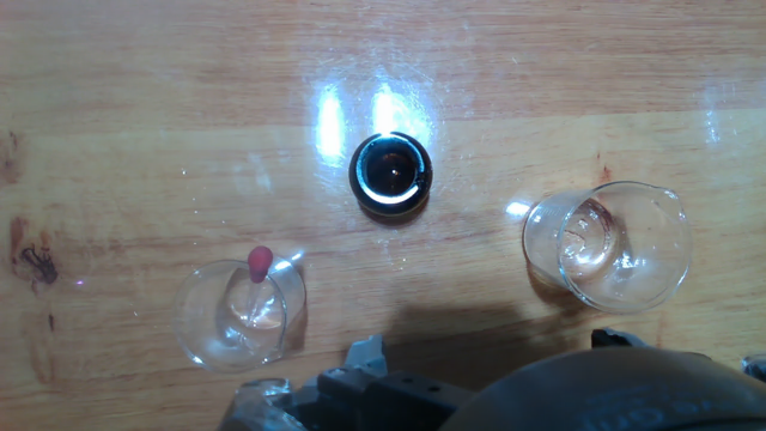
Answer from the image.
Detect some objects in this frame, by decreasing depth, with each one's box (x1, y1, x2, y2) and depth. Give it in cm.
clear glass beaker: [172, 256, 306, 372], 42.8 cm
clear glass beaker: [523, 182, 692, 314], 42.5 cm
black bottle: [349, 132, 432, 217], 33.0 cm
red rubber dropper: [248, 245, 273, 284], 30.6 cm

